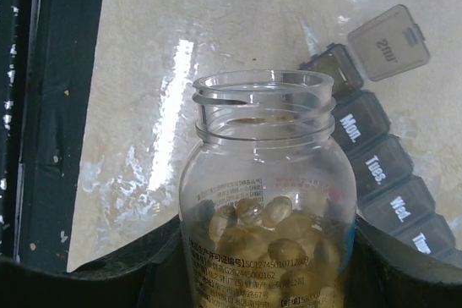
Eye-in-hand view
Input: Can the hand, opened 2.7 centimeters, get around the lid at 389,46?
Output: nope
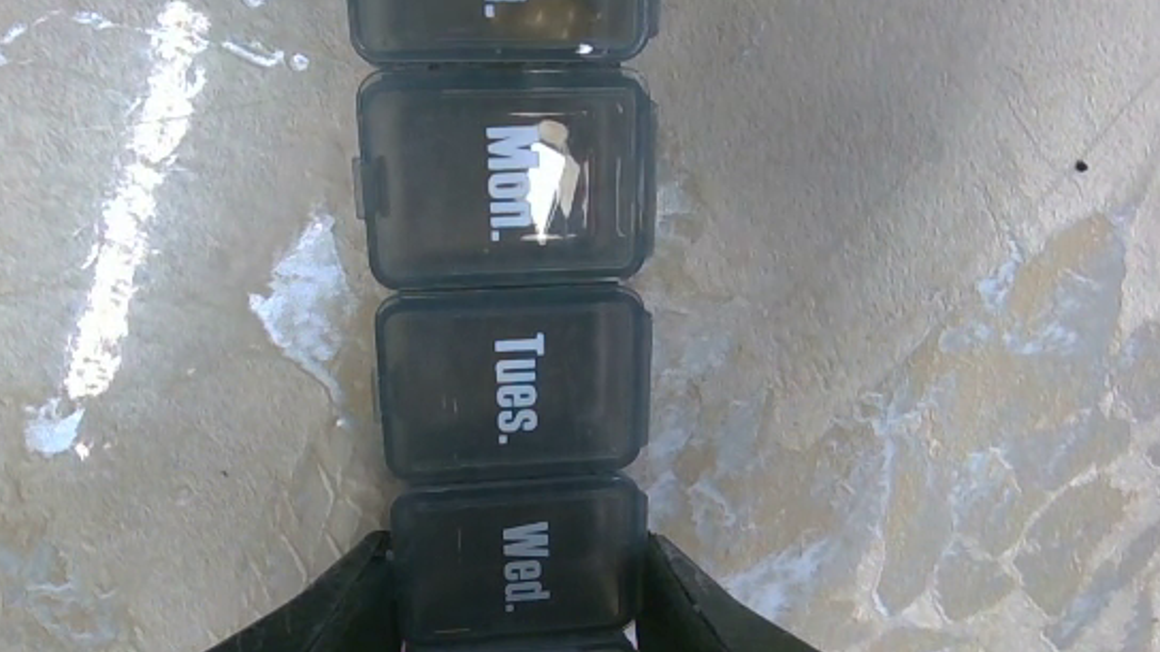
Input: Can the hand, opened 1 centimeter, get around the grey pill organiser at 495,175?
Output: nope
